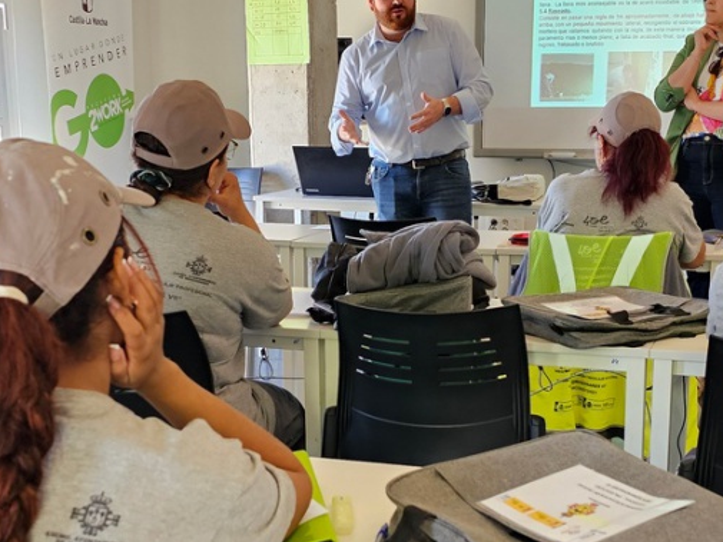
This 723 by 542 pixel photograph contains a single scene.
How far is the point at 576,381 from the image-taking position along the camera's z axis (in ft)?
11.3

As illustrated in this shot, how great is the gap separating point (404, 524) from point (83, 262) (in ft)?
1.50

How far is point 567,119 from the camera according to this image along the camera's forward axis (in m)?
6.72

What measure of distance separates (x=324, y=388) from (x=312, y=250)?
1683mm

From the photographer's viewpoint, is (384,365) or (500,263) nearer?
(384,365)

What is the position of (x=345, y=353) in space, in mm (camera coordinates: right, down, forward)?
(-33, 181, 2672)

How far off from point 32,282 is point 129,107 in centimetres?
621

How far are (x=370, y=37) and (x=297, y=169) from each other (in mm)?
809

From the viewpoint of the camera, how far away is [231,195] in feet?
10.4

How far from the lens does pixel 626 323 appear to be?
2631 millimetres

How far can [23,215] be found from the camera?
1.31 m

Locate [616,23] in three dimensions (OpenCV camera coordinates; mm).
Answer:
(1329, -1283, 6519)

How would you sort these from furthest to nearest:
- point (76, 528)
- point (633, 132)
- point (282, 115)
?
point (282, 115) > point (633, 132) > point (76, 528)

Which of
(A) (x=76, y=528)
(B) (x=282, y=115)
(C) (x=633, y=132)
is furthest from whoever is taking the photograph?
(B) (x=282, y=115)

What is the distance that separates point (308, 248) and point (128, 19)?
330cm

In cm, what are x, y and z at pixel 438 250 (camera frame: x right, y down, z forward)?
(17, -4, 275)

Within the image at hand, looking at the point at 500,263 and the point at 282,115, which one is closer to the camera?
the point at 500,263

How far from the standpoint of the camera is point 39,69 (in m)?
6.61

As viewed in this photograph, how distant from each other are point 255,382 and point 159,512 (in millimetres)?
1669

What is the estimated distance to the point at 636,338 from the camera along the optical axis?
2.60m

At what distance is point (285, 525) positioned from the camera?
4.39 feet

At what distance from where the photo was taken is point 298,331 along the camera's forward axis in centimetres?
286

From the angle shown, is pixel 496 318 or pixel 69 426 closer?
pixel 69 426
